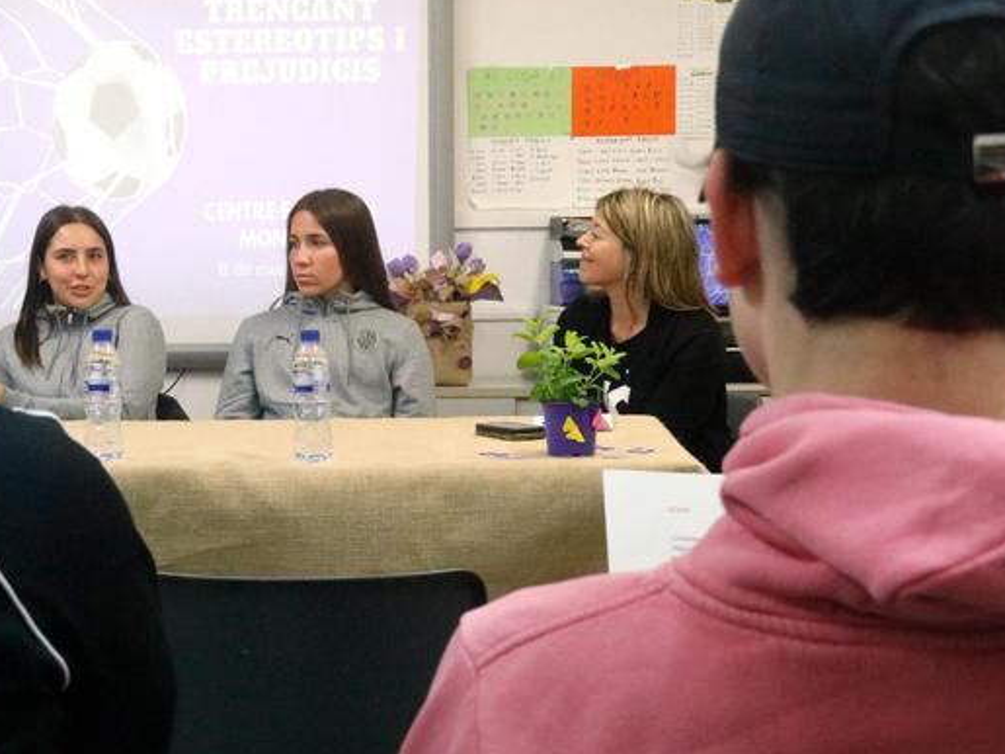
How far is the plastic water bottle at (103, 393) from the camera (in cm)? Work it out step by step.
Edges: (98, 326), (106, 461)
Physical size ≈ 25.6 cm
Size in pixels = √((106 - 98)² + (461 - 326)²) = 135 px
Focal length ≈ 1420 px
Depth = focal length × physical size / size in pixels = 1420 × 25.6 / 135 = 269.3 cm
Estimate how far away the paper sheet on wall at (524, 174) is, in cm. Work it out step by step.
Edges: (463, 173), (570, 173)
Physical size ≈ 37.2 cm
Size in pixels = 570 - 463 = 107 px
Depth = focal length × physical size / size in pixels = 1420 × 37.2 / 107 = 493.7 cm
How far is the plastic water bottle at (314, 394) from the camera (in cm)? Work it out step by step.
Edges: (308, 327), (314, 462)
Physical size ≈ 25.9 cm
Size in pixels = √((314 - 308)² + (462 - 327)²) = 135 px
Depth = focal length × physical size / size in pixels = 1420 × 25.9 / 135 = 272.4 cm
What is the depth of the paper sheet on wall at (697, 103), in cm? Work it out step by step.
Edges: (696, 64), (696, 141)
Physical size ≈ 26.4 cm
Size in pixels = 141 - 64 = 77 px
Depth = focal length × physical size / size in pixels = 1420 × 26.4 / 77 = 486.9 cm
